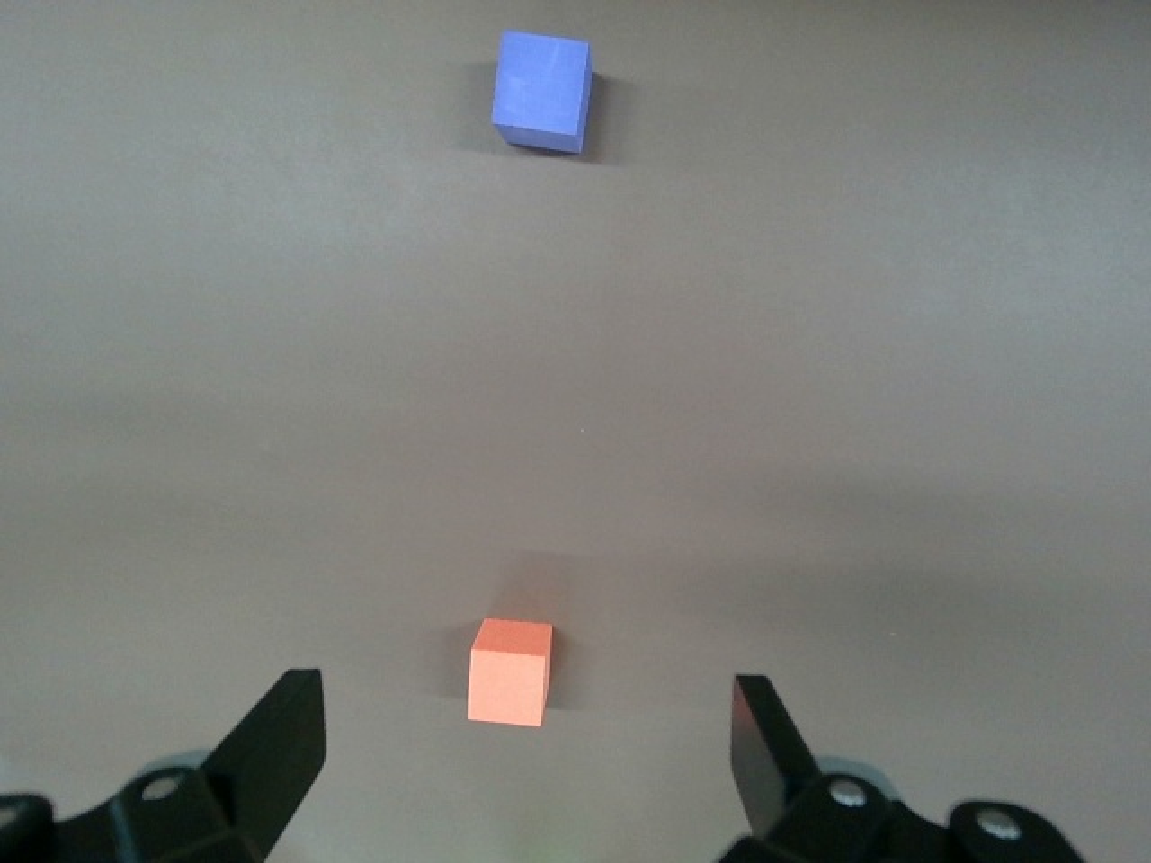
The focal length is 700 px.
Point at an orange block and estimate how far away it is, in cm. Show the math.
Pixel: (509, 673)
Opposite edges: (504, 724), (514, 620)
Span in the image = √((514 - 504)² + (724 - 620)²) = 104 px
Real span ≈ 8.4 cm
Depth = focal length × real span / span in the image = 700 × 8.4 / 104 = 56.5 cm
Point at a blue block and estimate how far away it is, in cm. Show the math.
Pixel: (545, 71)
Opposite edges: (494, 85), (589, 98)
Span in the image = √((589 - 494)² + (98 - 85)²) = 96 px
Real span ≈ 6.5 cm
Depth = focal length × real span / span in the image = 700 × 6.5 / 96 = 47.4 cm
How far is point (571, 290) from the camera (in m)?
0.554
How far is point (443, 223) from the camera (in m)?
0.547
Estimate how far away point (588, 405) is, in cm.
57.2
